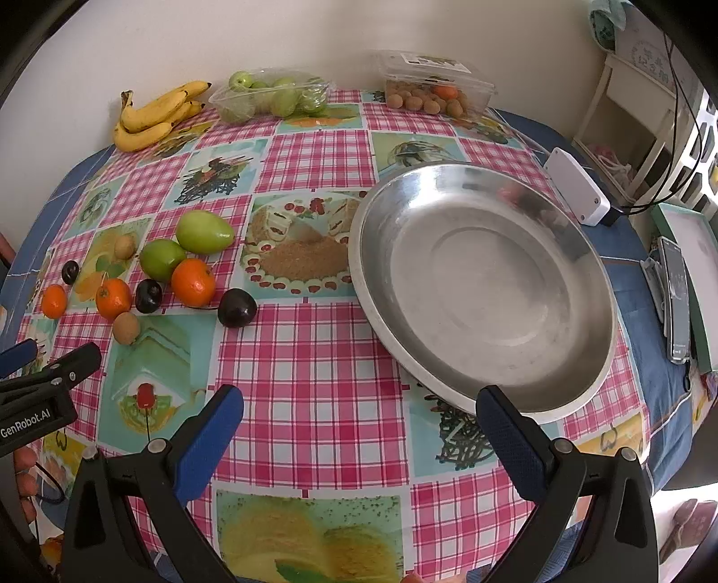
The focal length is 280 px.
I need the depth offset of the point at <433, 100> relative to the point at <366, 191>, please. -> Behind the point at <366, 191>, at a greater camera distance, sits the point at <433, 100>, by 3.7 inches.
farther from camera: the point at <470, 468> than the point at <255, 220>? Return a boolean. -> False
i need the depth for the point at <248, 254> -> The point at <248, 254> lies at roughly 8.3 inches from the camera.
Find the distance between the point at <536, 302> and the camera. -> Along the camera's viewing axis, the point at <536, 302> is 7.7 inches out.
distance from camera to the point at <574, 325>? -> Measured from the camera, the point at <574, 325> is 7.2 inches away.
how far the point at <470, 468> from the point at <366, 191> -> A straight line from the point at <470, 468> to the point at <366, 191> would be 9.6 inches long.
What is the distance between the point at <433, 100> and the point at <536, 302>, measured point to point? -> The direct distance between the point at <433, 100> and the point at <536, 302> works out to 14.2 inches.
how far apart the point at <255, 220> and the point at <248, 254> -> The distance from the point at <255, 220> to the point at <248, 254> is 1.5 inches.
